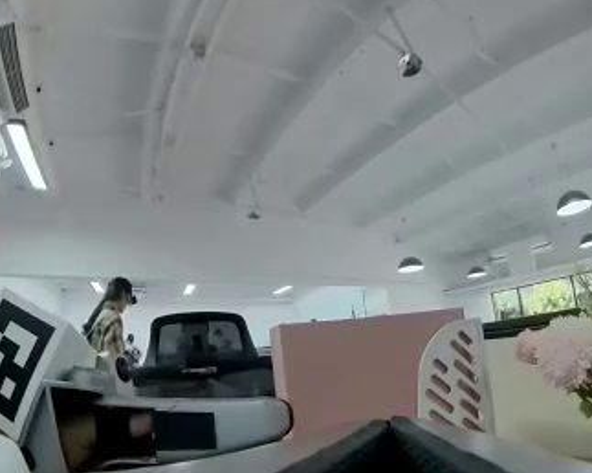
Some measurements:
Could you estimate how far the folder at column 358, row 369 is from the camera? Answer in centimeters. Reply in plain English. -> In camera coordinates, the folder at column 358, row 369 has a depth of 23.8 centimeters.
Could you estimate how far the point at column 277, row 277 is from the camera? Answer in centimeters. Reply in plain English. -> In camera coordinates, the point at column 277, row 277 has a depth of 475.4 centimeters.
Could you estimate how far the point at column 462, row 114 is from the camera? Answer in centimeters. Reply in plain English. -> In camera coordinates, the point at column 462, row 114 has a depth of 290.4 centimeters.
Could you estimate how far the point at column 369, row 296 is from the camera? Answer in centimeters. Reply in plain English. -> In camera coordinates, the point at column 369, row 296 has a depth of 551.3 centimeters.
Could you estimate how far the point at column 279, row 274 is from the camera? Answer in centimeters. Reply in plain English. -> In camera coordinates, the point at column 279, row 274 has a depth of 479.0 centimeters.
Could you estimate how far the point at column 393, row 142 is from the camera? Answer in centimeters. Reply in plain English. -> In camera coordinates, the point at column 393, row 142 has a depth of 346.0 centimeters.
